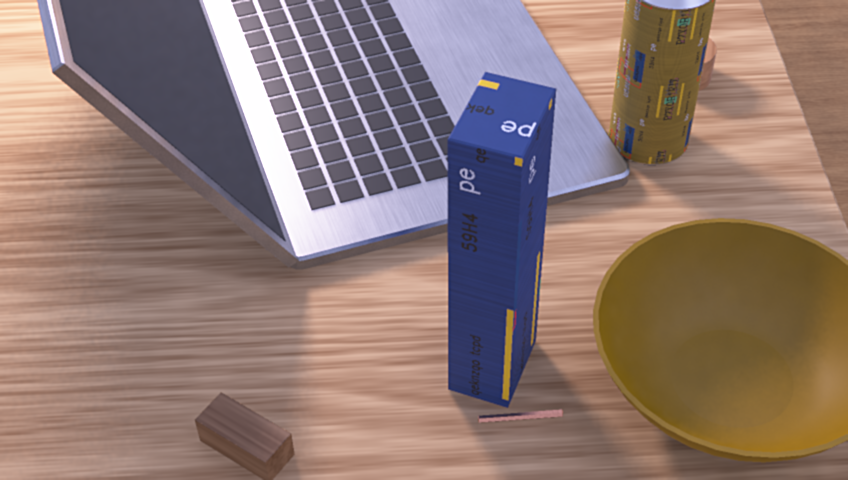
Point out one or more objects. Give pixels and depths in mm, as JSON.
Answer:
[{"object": "bowl", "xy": [730, 337], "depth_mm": 725}, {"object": "block", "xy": [245, 437], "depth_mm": 664}]

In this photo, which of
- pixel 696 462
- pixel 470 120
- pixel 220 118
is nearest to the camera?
pixel 470 120

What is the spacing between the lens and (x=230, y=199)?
712 millimetres

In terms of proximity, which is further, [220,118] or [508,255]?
[220,118]

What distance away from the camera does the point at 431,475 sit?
670 millimetres

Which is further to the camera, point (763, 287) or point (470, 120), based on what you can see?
point (763, 287)

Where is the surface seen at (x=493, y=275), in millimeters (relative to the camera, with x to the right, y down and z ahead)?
(34, 18, 621)

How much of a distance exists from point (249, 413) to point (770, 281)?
0.308m

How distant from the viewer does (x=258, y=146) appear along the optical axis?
82.9 centimetres

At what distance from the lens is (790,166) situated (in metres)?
0.825

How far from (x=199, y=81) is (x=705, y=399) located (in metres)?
0.367

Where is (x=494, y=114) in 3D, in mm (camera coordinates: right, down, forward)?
(32, -58, 576)

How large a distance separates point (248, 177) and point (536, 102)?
9.71 inches

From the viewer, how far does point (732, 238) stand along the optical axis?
73.0cm

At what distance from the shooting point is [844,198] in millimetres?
1918

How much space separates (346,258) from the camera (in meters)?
0.776

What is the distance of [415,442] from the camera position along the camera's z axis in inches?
26.95

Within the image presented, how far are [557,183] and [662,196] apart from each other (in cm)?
6.9
